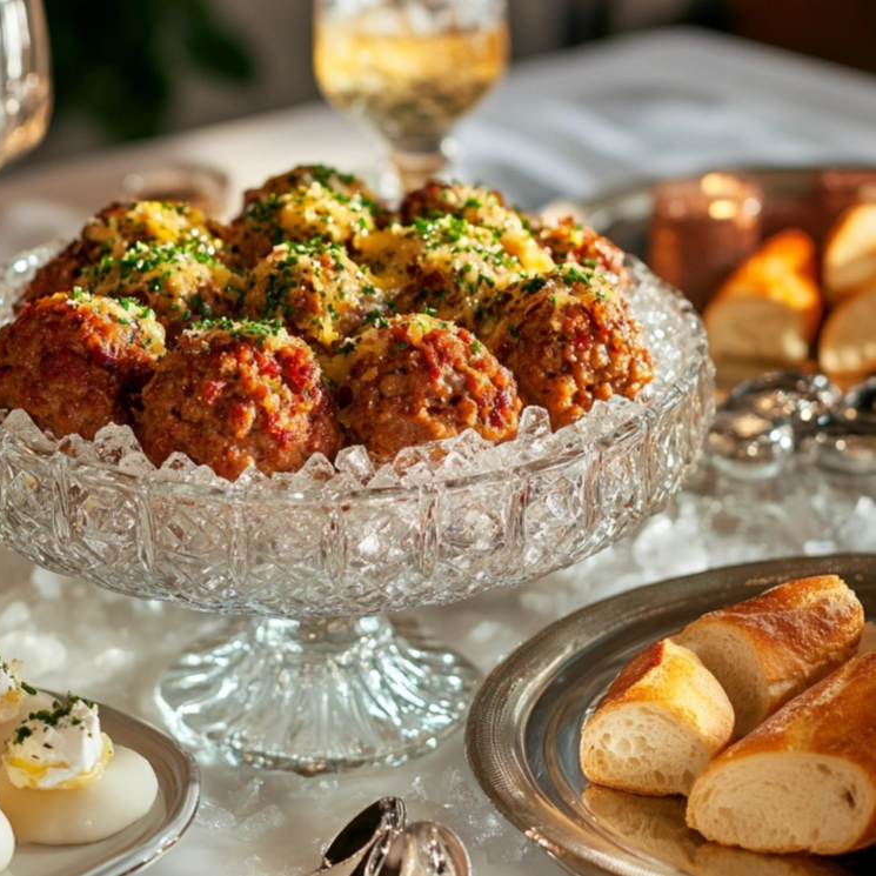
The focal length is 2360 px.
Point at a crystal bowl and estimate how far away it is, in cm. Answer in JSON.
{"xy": [312, 533], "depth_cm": 66.7}
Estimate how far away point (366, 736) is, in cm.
75.3
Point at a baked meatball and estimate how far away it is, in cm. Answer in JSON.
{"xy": [239, 400], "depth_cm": 67.5}
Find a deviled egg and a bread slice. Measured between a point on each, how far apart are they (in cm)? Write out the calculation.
Deviled egg: pixel (71, 778), depth ≈ 64.5 cm
Bread slice: pixel (777, 643), depth ≈ 69.5 cm
Difference across the image ≈ 20.6 cm
Depth difference = 69.5 - 64.5 = 5.0 cm
Straight-line distance = √(difference across the image² + depth difference²) = √(20.6² + 5.0²) = 21.2 cm
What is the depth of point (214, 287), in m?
0.756
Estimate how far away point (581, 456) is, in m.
0.682
